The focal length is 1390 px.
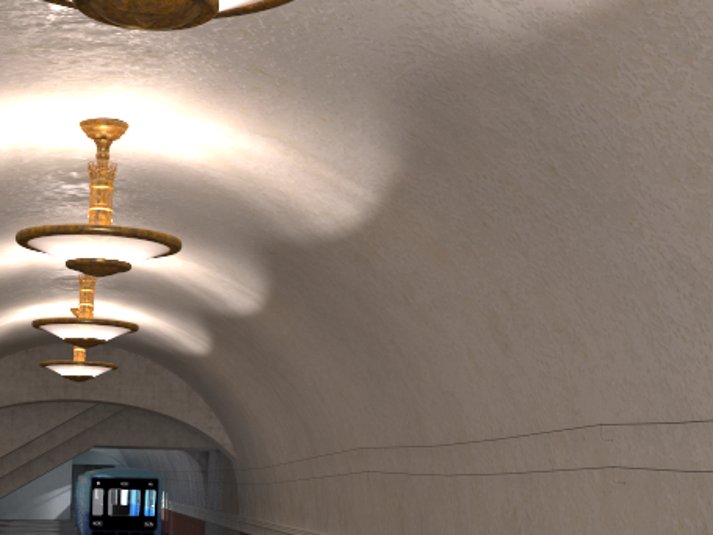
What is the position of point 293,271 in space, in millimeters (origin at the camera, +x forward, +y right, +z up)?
(11340, -519, -34)

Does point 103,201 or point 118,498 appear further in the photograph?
point 118,498

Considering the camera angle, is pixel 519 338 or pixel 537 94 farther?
pixel 519 338

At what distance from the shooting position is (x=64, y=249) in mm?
8248

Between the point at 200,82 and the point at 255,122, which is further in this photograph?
the point at 255,122

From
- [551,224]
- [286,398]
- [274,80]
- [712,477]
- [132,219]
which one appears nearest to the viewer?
[712,477]

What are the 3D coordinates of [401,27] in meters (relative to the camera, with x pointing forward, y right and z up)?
(6.02, 0.19, 1.03)

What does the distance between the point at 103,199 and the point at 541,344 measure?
9.18ft

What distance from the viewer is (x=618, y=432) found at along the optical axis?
24.0 ft

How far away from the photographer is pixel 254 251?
11.5 meters

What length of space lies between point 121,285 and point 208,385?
5588 mm

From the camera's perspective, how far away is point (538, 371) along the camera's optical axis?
812cm

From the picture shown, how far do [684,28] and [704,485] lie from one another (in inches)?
101

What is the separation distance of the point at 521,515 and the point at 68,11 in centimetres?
454

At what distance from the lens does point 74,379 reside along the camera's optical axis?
58.1 ft

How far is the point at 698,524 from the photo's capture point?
21.6 ft

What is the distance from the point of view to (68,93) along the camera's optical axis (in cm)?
790

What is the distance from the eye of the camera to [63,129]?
28.6ft

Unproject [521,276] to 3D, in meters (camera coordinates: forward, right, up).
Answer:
(7.58, 0.90, -0.05)

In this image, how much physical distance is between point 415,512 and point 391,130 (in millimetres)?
5404

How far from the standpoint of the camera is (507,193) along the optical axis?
22.8 ft

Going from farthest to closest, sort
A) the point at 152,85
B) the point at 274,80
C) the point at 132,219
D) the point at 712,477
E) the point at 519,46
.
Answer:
the point at 132,219 → the point at 152,85 → the point at 274,80 → the point at 712,477 → the point at 519,46

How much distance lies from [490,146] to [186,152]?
306cm
